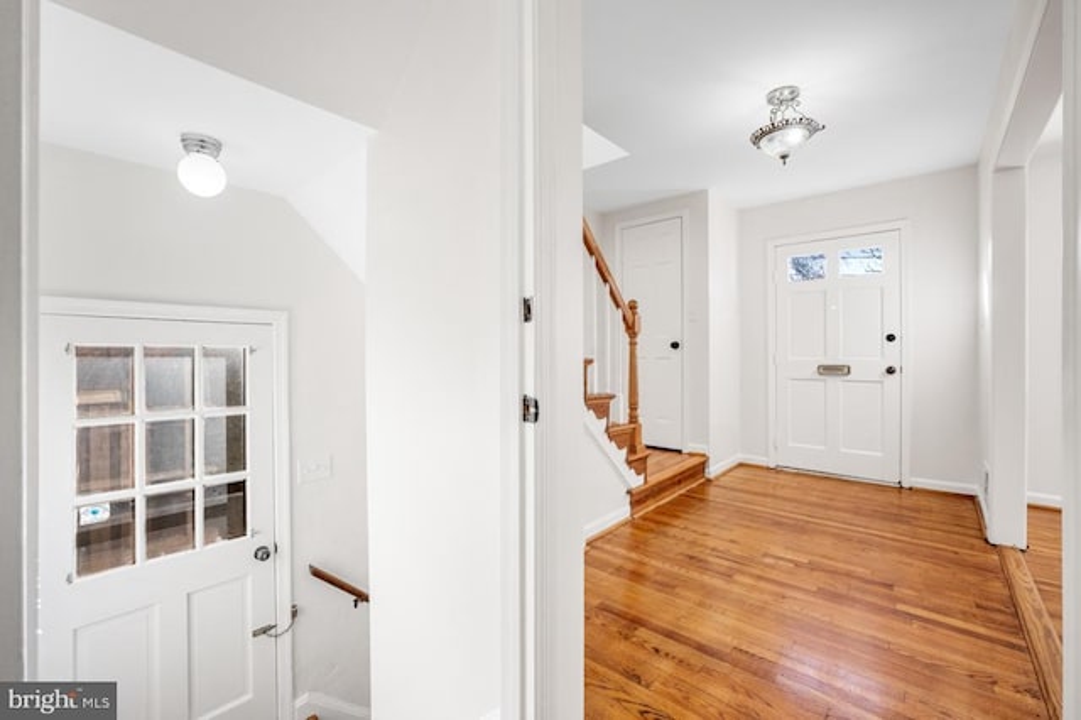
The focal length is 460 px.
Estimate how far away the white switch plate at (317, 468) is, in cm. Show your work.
Opposite edges: (297, 473), (333, 465)
True span ≈ 20.8 cm
Span in pixels = √((333 - 297)² + (473 - 465)²) = 37 px
Depth = focal length × true span / span in pixels = 460 × 20.8 / 37 = 258.6 cm
